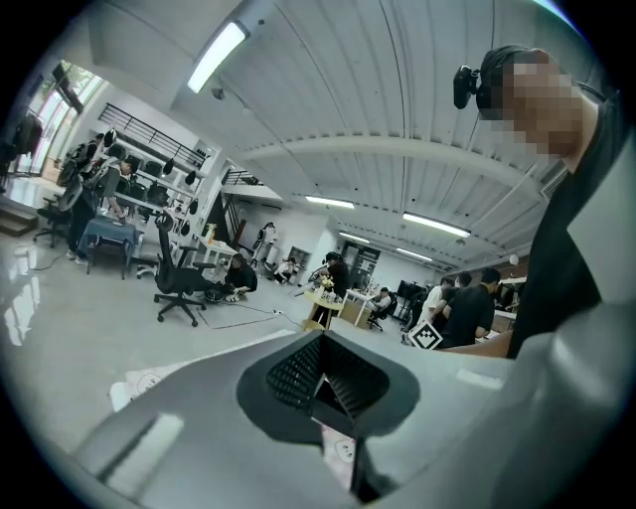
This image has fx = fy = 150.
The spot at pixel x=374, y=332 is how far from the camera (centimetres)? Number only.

338.5

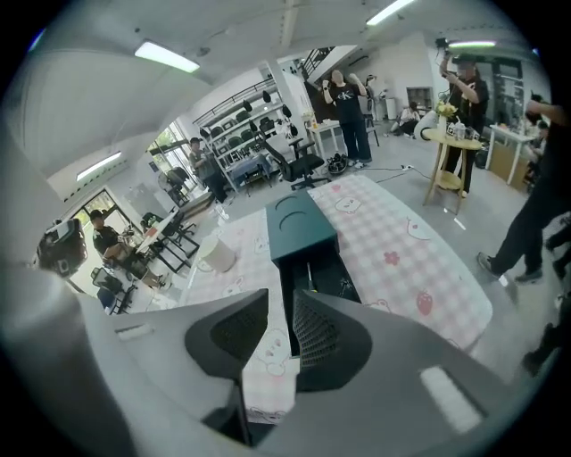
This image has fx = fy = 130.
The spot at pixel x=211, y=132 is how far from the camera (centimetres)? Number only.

253.4

